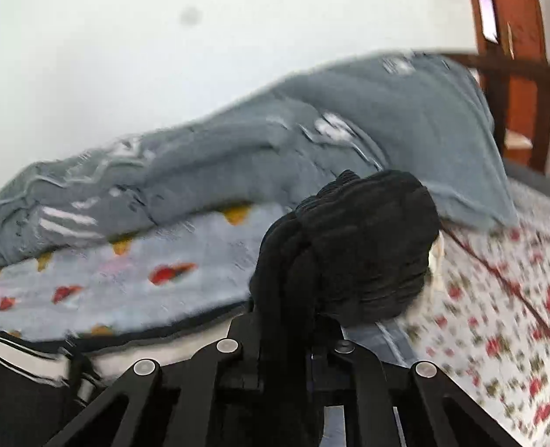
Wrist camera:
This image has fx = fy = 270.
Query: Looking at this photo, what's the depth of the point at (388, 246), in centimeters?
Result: 9.5cm
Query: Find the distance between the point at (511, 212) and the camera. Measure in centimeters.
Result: 31.0cm
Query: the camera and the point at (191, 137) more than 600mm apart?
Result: no
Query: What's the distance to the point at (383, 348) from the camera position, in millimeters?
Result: 224mm
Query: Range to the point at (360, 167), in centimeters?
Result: 43.3cm
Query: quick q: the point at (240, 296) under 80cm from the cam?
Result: yes
